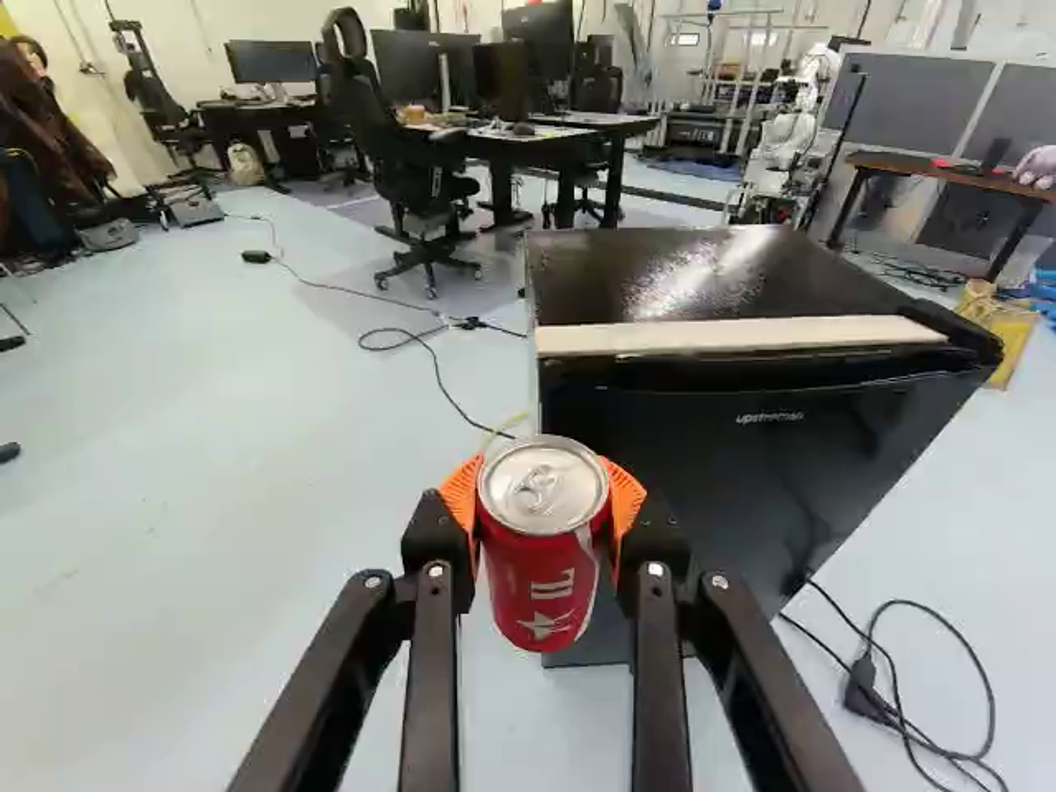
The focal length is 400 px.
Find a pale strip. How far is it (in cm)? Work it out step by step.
Location: (794, 330)
Endpoints: (535, 341), (929, 328)
Size in the image = sqrt((929 - 535)**2 + (341 - 328)**2) = 394 px
Actual size ~ 42.3 cm
Distance = focal length * actual size / size in the image = 400 * 42.3 / 394 = 42.9 cm
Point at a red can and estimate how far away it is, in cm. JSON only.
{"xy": [545, 510], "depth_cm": 15.9}
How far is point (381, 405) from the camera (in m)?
1.54
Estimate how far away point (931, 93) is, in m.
2.31
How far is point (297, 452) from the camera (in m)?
1.34
